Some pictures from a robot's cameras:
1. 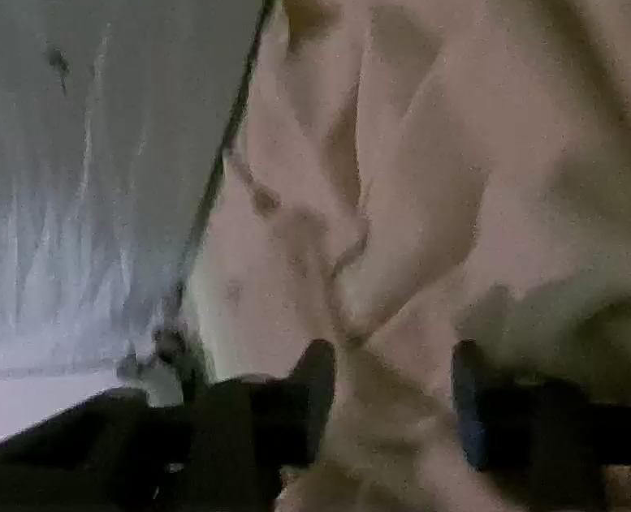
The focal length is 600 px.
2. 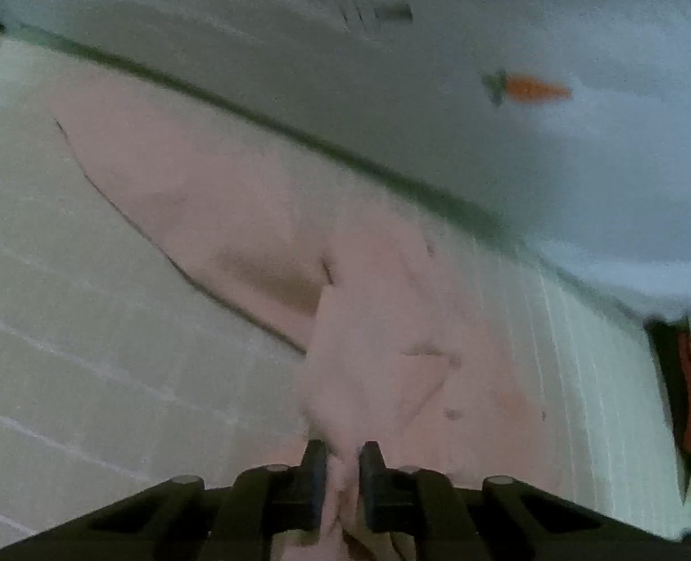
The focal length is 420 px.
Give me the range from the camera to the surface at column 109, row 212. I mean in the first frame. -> 55 centimeters
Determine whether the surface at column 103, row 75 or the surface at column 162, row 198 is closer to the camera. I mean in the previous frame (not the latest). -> the surface at column 103, row 75
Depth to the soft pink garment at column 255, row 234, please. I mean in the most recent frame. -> 27 centimeters
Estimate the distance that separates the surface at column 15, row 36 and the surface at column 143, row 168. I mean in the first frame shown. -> 19 centimeters
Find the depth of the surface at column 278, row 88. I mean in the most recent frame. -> 35 centimeters
